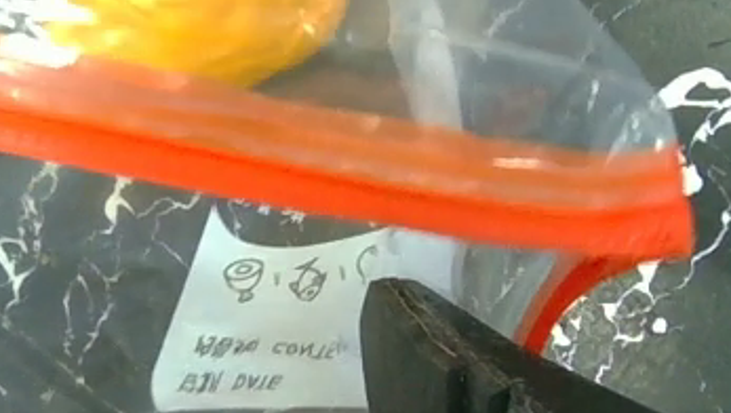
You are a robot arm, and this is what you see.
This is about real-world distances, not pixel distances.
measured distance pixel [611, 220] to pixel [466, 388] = 2.6 cm.
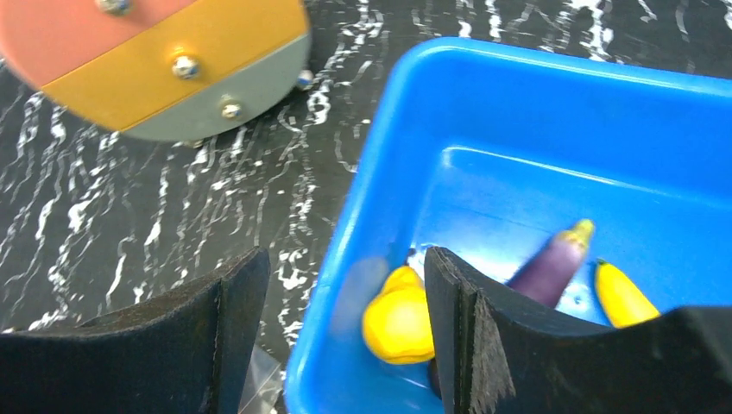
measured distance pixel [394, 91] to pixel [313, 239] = 18.6 cm.
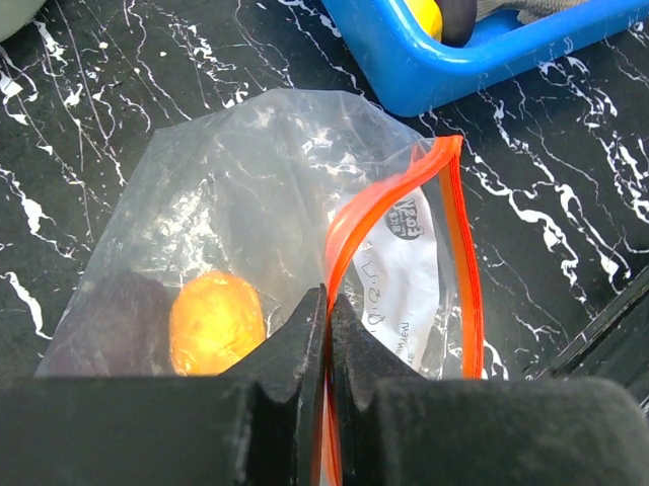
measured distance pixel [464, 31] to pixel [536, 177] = 14.7 cm.
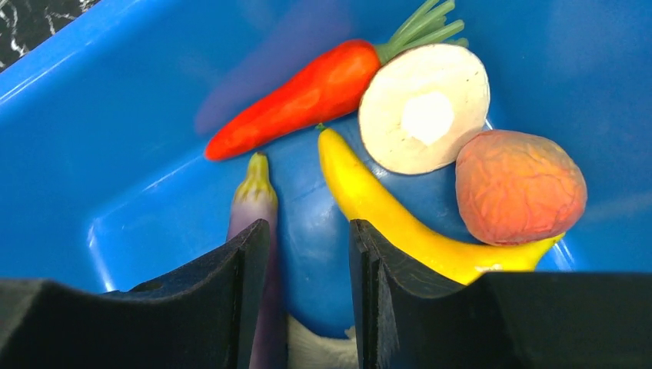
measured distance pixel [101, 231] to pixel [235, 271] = 23.8 cm.
